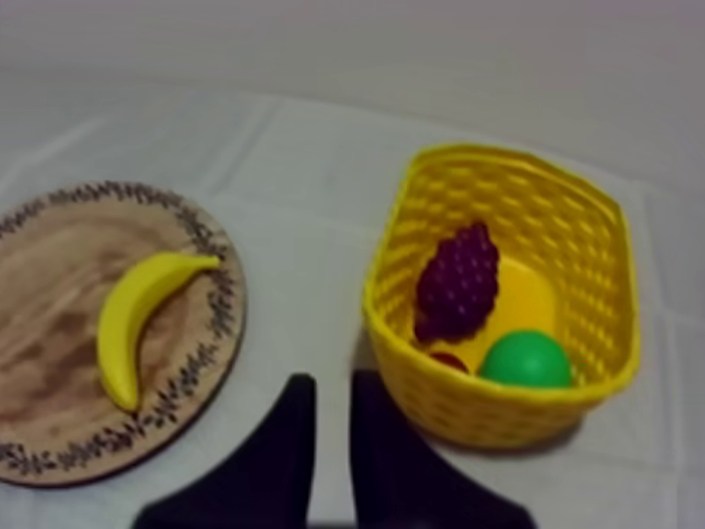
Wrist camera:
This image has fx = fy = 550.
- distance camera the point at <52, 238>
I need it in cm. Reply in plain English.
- Estimated at 45.4 cm.
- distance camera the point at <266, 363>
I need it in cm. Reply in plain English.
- Estimated at 39.4 cm.
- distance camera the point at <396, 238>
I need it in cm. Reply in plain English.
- Estimated at 38.1 cm.
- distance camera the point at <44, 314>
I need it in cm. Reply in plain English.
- Estimated at 40.0 cm.
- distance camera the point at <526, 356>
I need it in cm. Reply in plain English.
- Estimated at 35.1 cm.
